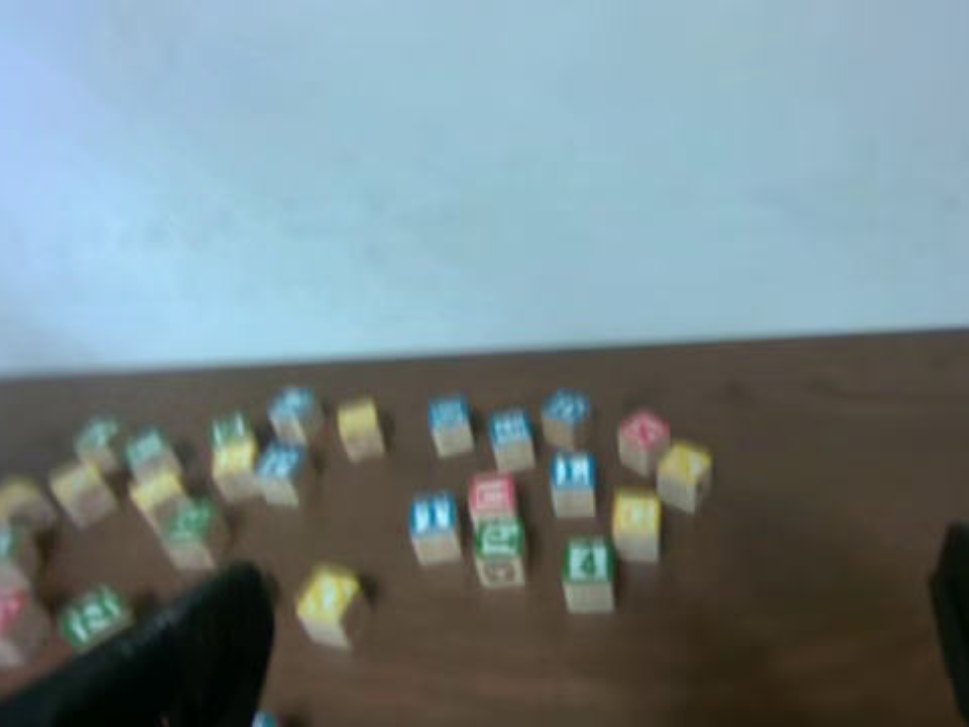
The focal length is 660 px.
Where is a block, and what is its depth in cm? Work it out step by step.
Location: (586, 566)
Opposite edges: (588, 540), (588, 612)
Span in pixels = 612 - 540 = 72 px
Physical span ≈ 4.5 cm
Distance from the camera = focal length · physical span / span in pixels = 660 · 4.5 / 72 = 41.2 cm
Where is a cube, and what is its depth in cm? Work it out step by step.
Location: (449, 410)
Opposite edges: (445, 399), (458, 454)
Span in pixels = √((458 - 445)² + (454 - 399)²) = 57 px
Physical span ≈ 4.7 cm
Distance from the camera = focal length · physical span / span in pixels = 660 · 4.7 / 57 = 54.4 cm
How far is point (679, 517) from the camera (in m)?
0.475
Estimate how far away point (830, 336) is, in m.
0.636
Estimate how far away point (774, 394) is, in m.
0.574
